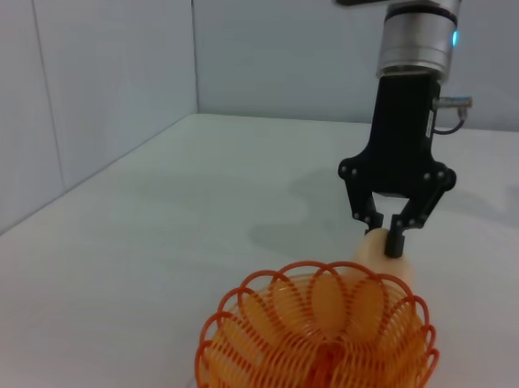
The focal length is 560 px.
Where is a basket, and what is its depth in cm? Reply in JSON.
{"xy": [326, 349], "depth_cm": 38.8}
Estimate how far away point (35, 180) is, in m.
0.600
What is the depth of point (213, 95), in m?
0.943
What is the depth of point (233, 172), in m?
0.705
